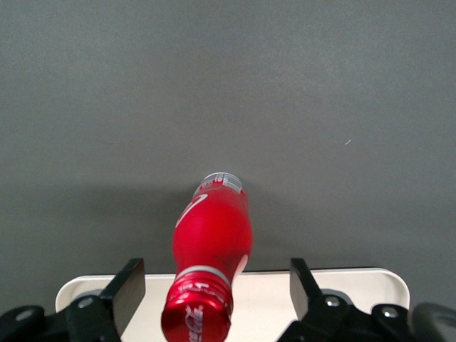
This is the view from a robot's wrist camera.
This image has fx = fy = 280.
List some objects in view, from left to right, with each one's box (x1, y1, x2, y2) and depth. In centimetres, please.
- white plastic tray: [56, 268, 410, 342], 29.9 cm
- red Coca-Cola bottle: [161, 172, 252, 342], 13.5 cm

